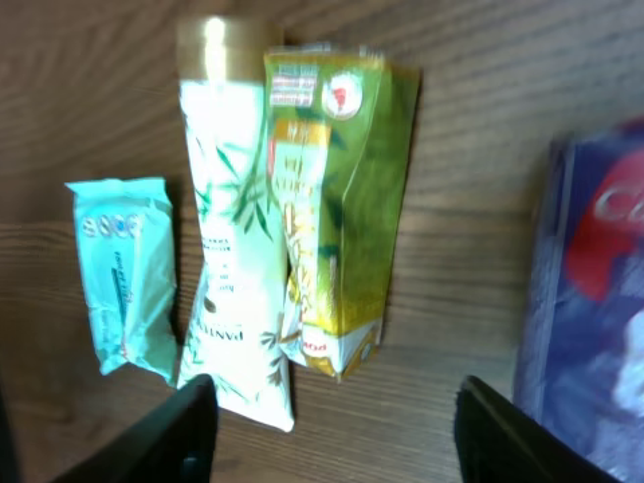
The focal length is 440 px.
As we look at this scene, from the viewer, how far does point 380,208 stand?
0.613ft

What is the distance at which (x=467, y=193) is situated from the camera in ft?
0.610

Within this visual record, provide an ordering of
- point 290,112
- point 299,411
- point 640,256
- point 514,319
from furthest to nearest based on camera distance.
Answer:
point 299,411 > point 514,319 > point 290,112 > point 640,256

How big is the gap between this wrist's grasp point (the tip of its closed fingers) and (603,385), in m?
0.079

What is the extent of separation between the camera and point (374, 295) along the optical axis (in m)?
0.197

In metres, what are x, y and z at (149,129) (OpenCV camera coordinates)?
(-0.106, -0.069, 0.269)

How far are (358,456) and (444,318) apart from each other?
97 millimetres

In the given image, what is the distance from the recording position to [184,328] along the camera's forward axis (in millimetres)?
284

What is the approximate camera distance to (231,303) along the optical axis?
0.692ft

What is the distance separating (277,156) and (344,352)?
8.5 centimetres

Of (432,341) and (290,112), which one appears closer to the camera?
(290,112)

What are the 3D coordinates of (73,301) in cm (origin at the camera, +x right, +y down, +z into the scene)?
(-19.3, 4.6, 34.1)

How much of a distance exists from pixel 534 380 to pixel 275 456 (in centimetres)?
19.0

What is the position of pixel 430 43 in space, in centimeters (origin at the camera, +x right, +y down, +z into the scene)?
(4.6, -8.4, 18.3)

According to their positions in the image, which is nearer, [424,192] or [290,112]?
[290,112]

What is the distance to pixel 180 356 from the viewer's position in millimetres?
279

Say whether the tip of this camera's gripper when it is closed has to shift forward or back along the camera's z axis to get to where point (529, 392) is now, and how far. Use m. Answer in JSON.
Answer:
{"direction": "forward", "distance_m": 0.035}

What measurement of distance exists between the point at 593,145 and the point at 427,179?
0.273 feet

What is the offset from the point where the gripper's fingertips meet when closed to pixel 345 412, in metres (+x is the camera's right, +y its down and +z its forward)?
(0.010, 0.058, 0.141)

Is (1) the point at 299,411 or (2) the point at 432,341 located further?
(1) the point at 299,411

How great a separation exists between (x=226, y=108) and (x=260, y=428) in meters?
0.191

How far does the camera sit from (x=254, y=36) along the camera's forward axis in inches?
7.18

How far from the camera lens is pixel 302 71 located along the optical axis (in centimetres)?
16.3

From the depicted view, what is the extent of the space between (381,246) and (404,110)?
59mm

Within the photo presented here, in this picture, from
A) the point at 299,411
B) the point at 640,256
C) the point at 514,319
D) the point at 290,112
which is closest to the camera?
the point at 640,256

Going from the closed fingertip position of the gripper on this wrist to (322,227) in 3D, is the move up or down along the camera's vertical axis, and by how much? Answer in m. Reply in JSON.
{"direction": "up", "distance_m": 0.040}

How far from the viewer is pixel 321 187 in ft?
0.533
